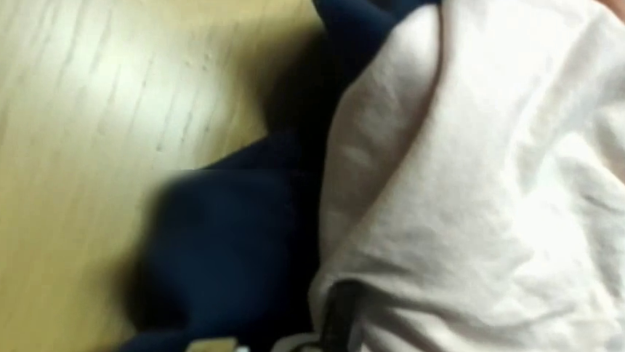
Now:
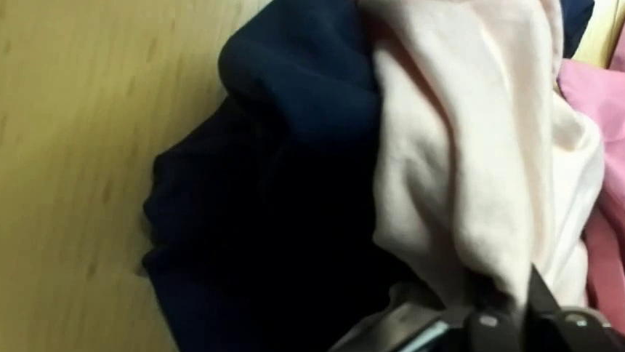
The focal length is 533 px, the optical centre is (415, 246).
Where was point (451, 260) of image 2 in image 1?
moved
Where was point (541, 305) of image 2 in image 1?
on the gripper
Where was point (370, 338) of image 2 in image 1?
on the gripper
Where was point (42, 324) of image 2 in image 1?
out of view
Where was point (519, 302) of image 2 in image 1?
moved
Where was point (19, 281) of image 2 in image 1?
out of view
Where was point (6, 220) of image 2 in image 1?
out of view
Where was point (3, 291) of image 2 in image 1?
out of view
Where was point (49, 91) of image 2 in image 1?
out of view
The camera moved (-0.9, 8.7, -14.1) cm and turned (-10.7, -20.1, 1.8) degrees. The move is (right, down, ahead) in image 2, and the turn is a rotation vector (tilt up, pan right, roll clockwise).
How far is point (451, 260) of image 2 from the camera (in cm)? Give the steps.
Same point in image 1: it moved, so can't triangulate
Depth ~ 15.8 cm
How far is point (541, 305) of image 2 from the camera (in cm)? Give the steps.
Same point in image 1: it moves with the camera, so can't triangulate
Depth ~ 14.1 cm
